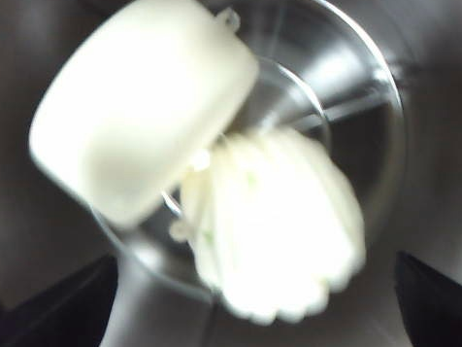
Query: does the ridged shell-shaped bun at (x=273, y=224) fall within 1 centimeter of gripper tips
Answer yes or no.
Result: No.
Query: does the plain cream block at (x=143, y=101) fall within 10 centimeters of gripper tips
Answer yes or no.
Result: Yes.
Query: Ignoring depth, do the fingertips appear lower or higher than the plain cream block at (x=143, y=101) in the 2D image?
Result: Lower.
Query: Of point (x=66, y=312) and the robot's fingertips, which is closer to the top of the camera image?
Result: The robot's fingertips.
